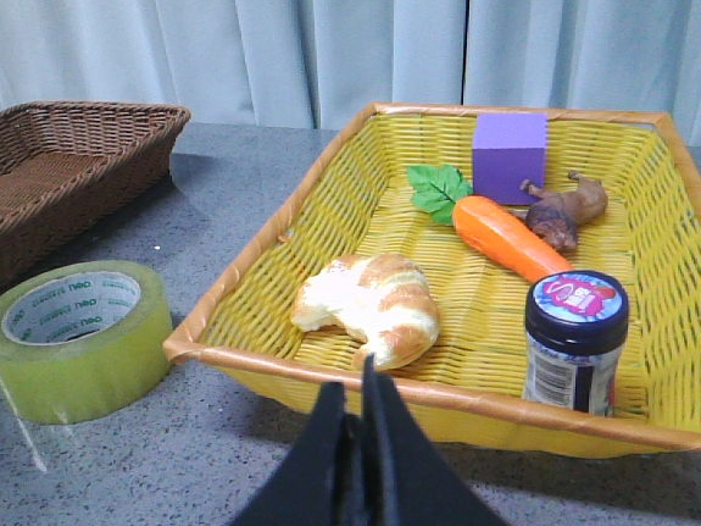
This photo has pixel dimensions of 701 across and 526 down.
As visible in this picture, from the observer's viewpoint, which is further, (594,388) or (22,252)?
(22,252)

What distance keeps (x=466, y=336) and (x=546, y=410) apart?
0.438 feet

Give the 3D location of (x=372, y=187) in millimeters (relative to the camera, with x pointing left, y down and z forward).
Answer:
(-21, -71, 561)

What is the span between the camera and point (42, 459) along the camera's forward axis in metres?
0.34

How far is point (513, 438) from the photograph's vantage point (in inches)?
11.58

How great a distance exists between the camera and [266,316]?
381mm

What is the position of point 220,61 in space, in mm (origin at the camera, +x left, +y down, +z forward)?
(172, -265, 793)

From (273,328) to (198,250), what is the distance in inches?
7.05

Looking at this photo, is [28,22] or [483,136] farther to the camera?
[28,22]

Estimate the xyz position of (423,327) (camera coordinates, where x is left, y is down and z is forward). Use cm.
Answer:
(-4.3, 3.8, 35.6)

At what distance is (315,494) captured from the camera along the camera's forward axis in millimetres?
75

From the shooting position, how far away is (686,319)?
353 mm

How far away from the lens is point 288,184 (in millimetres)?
649

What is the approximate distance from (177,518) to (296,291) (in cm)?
16.6

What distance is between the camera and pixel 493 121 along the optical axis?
1.770 feet

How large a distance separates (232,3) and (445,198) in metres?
0.43

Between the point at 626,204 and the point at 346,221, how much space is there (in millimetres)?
244

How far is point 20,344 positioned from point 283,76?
52.2 cm

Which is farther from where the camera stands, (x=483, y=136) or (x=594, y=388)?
(x=483, y=136)

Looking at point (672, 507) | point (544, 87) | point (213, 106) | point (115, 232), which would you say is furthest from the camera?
point (213, 106)

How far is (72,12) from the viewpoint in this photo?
2.711 feet

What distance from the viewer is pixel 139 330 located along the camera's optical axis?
361 mm

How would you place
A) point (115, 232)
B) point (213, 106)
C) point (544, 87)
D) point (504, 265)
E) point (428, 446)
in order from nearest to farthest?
1. point (428, 446)
2. point (504, 265)
3. point (115, 232)
4. point (544, 87)
5. point (213, 106)
